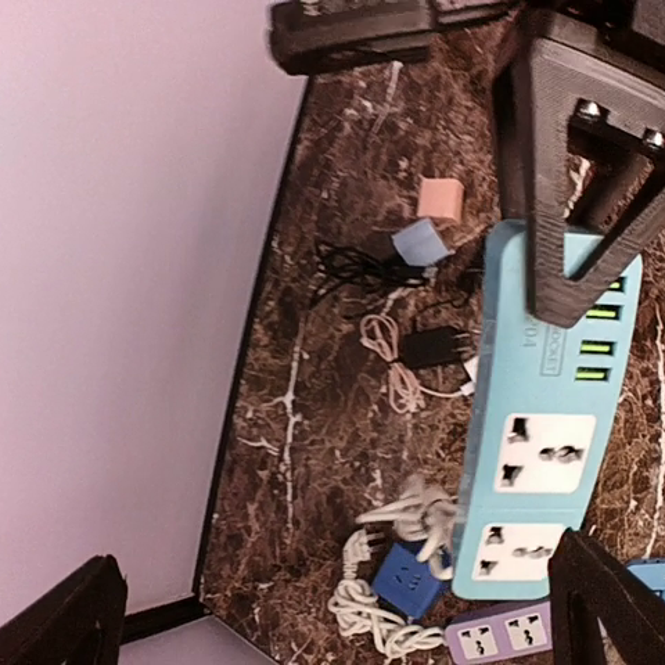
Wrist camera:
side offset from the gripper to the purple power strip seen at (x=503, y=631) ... Right 17.5 cm
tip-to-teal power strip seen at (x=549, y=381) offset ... Right 7.6 cm, up 1.5 cm, forward 6.1 cm
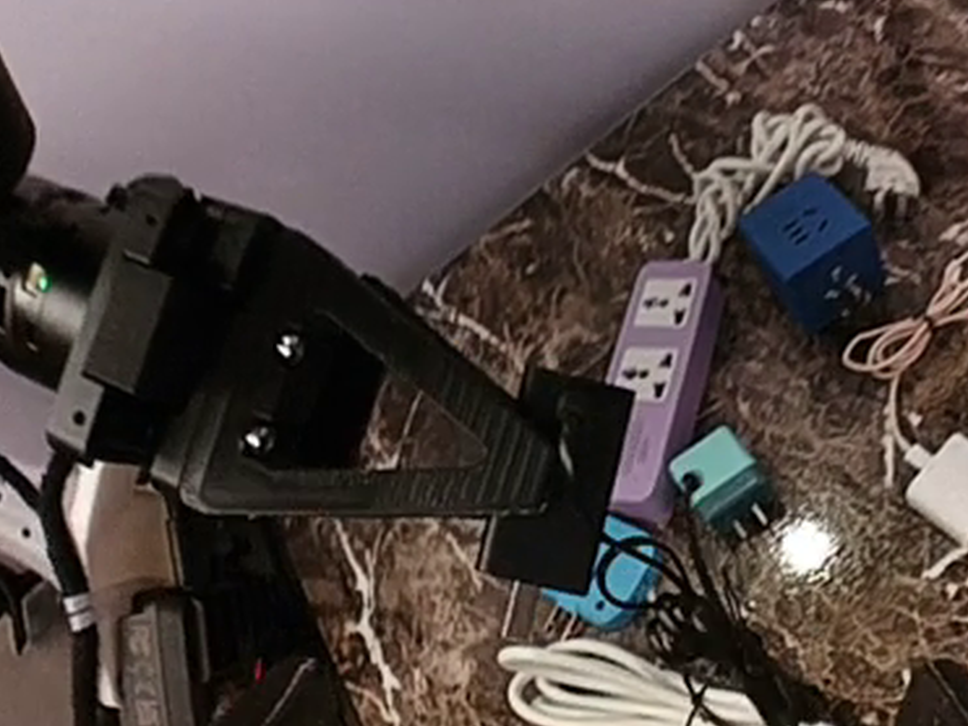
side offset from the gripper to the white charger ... Right 16.6 cm
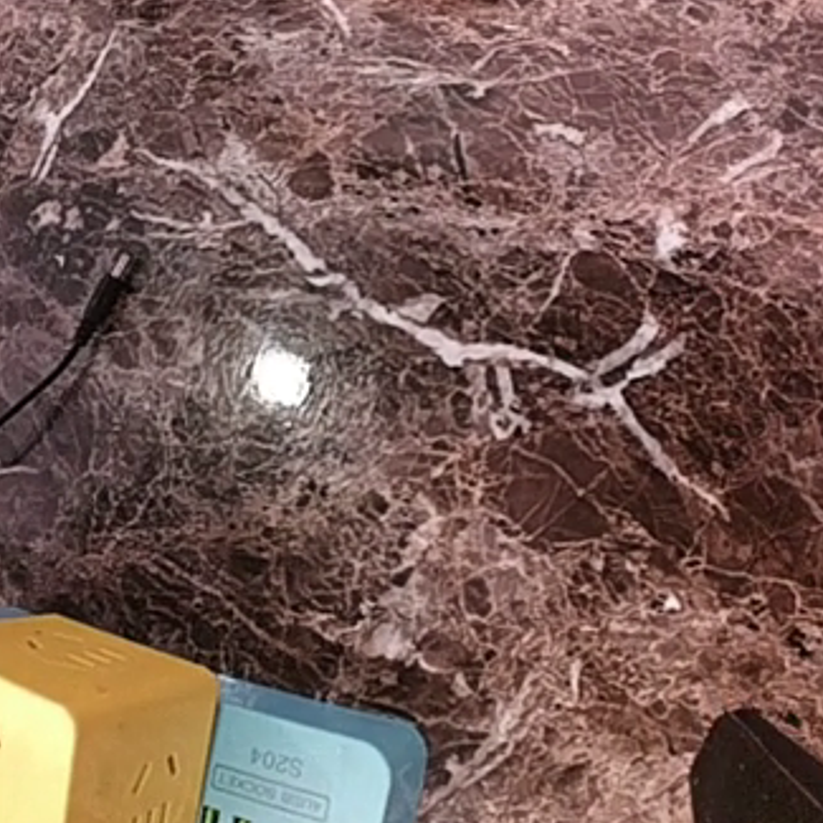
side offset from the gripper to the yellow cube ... Left 5.0 cm
